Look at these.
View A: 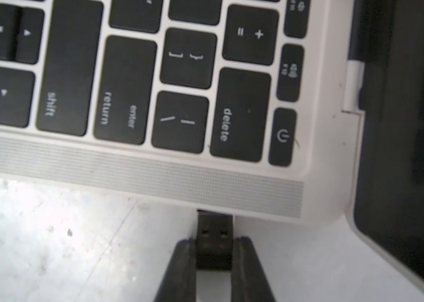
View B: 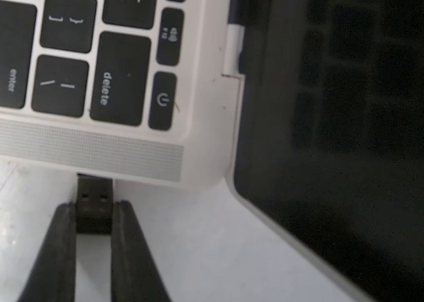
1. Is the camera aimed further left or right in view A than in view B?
Left
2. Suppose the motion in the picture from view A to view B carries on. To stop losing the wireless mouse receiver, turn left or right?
Left
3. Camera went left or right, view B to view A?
Left
